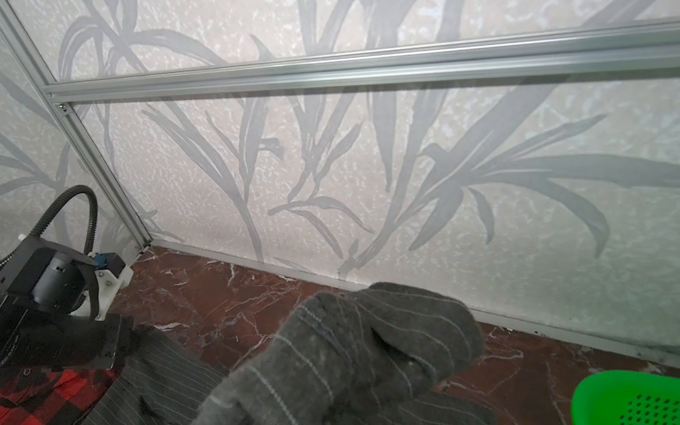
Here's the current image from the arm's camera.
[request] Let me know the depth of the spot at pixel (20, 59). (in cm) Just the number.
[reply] 54.5
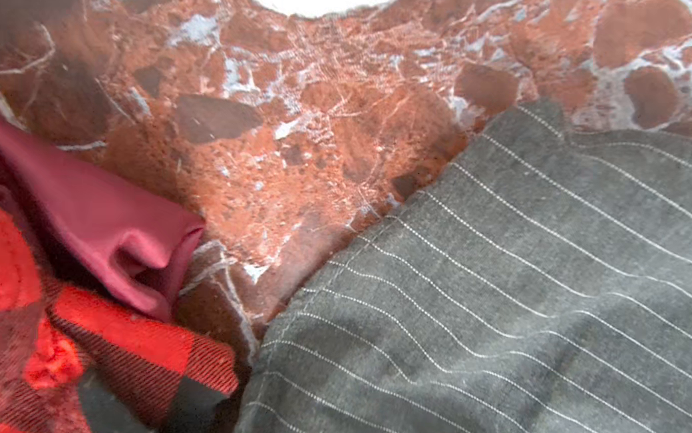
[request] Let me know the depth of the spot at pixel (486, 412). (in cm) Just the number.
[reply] 16.1
